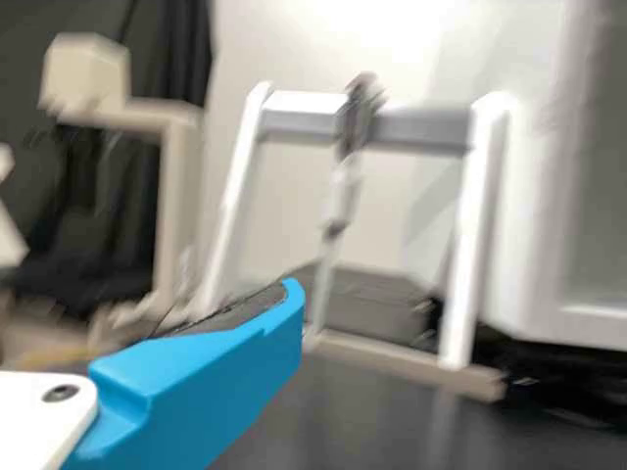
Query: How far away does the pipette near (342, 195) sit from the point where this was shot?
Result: 0.453 m
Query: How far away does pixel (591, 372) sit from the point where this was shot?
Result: 0.413 m
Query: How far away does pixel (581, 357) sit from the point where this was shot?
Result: 0.404 m
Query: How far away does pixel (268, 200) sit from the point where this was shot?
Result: 1.276 m
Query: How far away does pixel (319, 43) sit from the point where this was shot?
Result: 1.231 m
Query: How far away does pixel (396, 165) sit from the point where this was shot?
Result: 1.159 m
